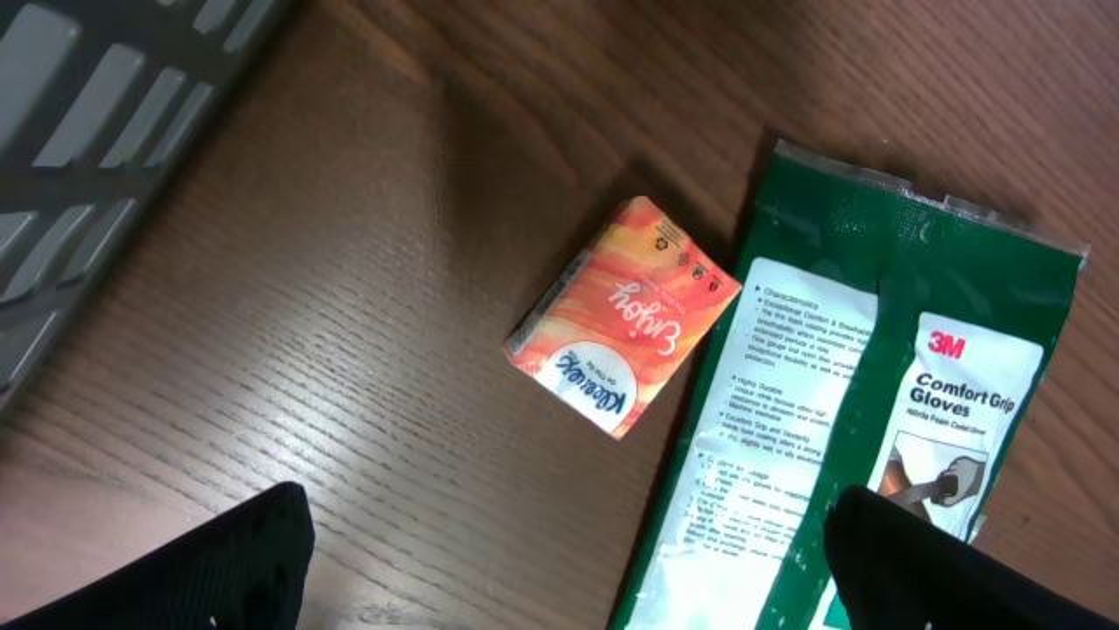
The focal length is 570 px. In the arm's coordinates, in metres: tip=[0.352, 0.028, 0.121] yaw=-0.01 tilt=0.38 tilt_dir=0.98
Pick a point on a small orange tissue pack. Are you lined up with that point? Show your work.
Small orange tissue pack: at (604, 340)
Going straight down, the gripper lands at: (489, 353)
Error right in the picture ≈ 0.038 m
Error up in the picture ≈ 0.009 m
Picture right, in the arm's axes = (cos(yaw), sin(yaw)) = (cos(-0.01), sin(-0.01)) = (1.000, -0.010)
Picture up, in the arm's axes = (-sin(yaw), cos(yaw)) = (0.010, 1.000)
Move = error right × picture right + error up × picture up = 0.038 × (1.000, -0.010) + 0.009 × (0.010, 1.000) = (0.038, 0.009) m
Goal = tip + move = (0.352, 0.028) + (0.038, 0.009) = (0.390, 0.037) m
Distance to move = √(0.038² + 0.009²) = 0.039 m
Lined up (within 0.02 m)? 0.039 ≥ 0.02, so no
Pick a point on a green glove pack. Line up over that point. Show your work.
Green glove pack: at (887, 331)
Going straight down, the gripper lands at: (489, 353)
Error right in the picture ≈ 0.149 m
Error up in the picture ≈ 0.009 m
Picture right, in the arm's axes = (cos(yaw), sin(yaw)) = (cos(-0.01), sin(-0.01)) = (1.000, -0.010)
Picture up, in the arm's axes = (-sin(yaw), cos(yaw)) = (0.010, 1.000)
Move = error right × picture right + error up × picture up = 0.149 × (1.000, -0.010) + 0.009 × (0.010, 1.000) = (0.149, 0.008) m
Goal = tip + move = (0.352, 0.028) + (0.149, 0.008) = (0.501, 0.036) m
Distance to move = √(0.149² + 0.008²) = 0.149 m
Lined up to begin with (within 0.02 m)? 0.149 ≥ 0.02, so no
